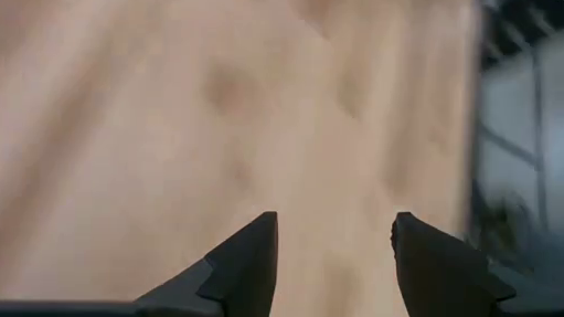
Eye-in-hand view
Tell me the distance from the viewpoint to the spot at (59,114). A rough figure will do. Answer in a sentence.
It's 215 mm away.
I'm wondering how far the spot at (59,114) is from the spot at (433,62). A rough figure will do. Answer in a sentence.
That's roughly 333 mm.
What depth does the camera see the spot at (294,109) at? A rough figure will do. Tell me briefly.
281 mm or so.
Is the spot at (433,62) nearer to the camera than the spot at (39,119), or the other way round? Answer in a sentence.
That's the spot at (39,119).
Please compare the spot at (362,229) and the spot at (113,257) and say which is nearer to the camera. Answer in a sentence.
I'd say the spot at (113,257).
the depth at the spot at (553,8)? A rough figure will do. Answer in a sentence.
It's roughly 538 mm from the lens.
